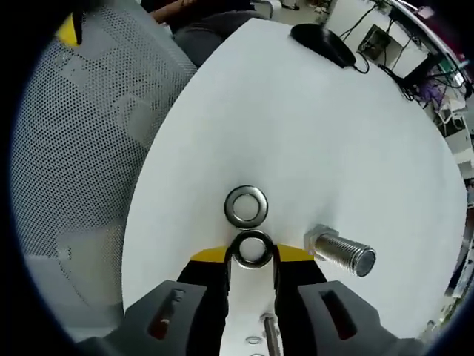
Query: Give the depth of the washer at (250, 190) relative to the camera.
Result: Looks like 5 in.
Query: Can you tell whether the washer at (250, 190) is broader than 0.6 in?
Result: yes
